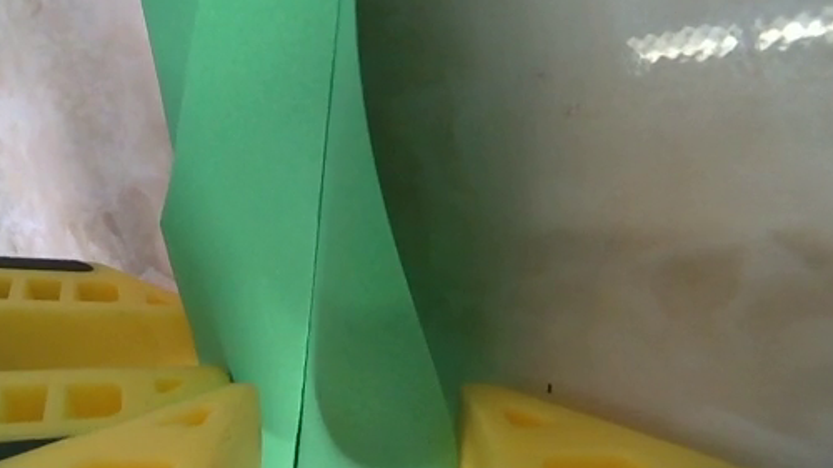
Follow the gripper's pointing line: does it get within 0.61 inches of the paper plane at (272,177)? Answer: no
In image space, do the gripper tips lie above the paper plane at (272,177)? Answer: no
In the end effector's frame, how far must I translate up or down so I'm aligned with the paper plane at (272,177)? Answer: up: 1.1 inches
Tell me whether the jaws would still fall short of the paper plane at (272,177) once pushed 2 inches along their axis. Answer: no
